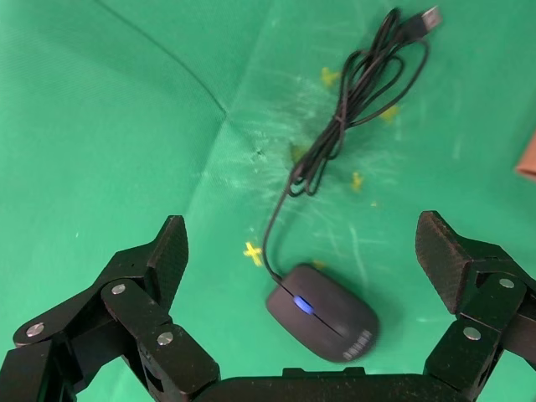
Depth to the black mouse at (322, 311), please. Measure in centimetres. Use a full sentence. The distance between the lens and the black mouse at (322, 311) is 30.7 centimetres.
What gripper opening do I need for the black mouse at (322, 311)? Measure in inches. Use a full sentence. The real-world width of the black mouse at (322, 311) is close to 2.4 inches.
